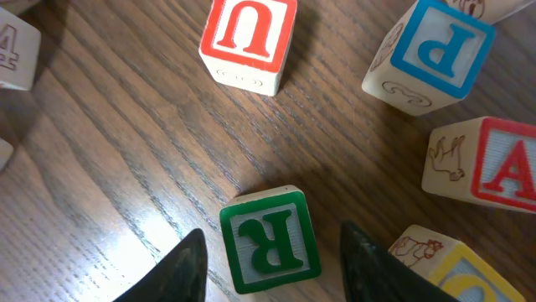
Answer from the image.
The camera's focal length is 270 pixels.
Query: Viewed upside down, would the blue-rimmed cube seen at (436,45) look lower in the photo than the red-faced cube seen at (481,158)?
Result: yes
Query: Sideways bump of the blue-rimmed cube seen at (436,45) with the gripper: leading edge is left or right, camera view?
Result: right
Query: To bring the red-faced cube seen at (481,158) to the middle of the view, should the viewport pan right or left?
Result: right
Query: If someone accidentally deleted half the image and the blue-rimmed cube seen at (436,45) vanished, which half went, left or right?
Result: right
